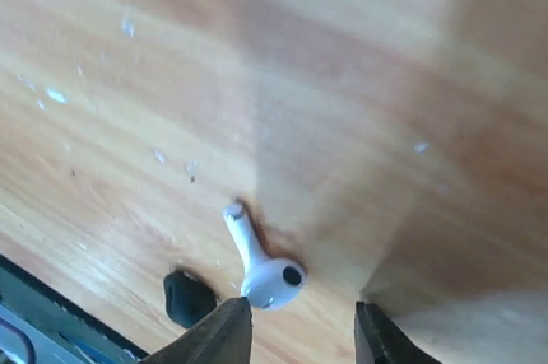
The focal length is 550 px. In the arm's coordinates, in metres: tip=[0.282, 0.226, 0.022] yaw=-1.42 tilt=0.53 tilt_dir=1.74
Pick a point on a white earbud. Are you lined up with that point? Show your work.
White earbud: at (274, 278)
Where the gripper would land: (321, 287)
Offset right in the picture: about -0.010 m
Offset up in the picture: about 0.007 m
Picture right, in the arm's axes = (cos(yaw), sin(yaw)) = (cos(-1.42), sin(-1.42)) = (0.150, -0.989)
Picture up, in the arm's axes = (-sin(yaw), cos(yaw)) = (0.989, 0.150)
Move = offset right * picture right + offset up * picture up = -0.010 * (0.150, -0.989) + 0.007 * (0.989, 0.150) = (0.005, 0.011) m
Target = tip + move = (0.282, 0.226) + (0.005, 0.011) = (0.287, 0.237) m
Distance to move = sqrt(0.005^2 + 0.011^2) = 0.012 m
Lined up (within 0.02 m)? 0.012 < 0.02, so yes
